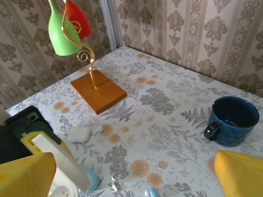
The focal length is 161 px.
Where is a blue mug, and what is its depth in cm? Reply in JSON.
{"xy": [231, 119], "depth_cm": 39.1}
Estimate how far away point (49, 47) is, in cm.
66.6
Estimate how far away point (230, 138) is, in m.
0.34
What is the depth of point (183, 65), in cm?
63.7
